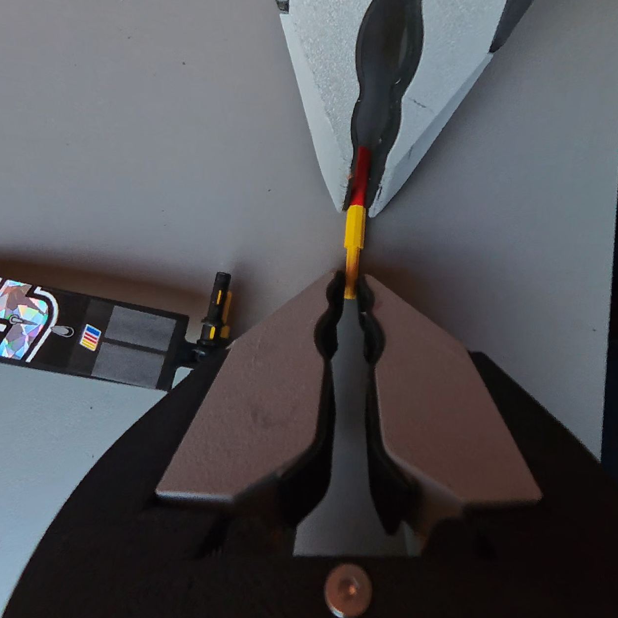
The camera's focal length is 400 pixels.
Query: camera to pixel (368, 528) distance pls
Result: It's 14.3cm away.
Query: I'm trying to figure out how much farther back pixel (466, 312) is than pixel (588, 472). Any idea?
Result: The gap is 9.4cm.
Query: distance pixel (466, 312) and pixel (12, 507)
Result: I get 17.1cm.
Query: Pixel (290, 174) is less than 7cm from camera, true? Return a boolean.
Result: false
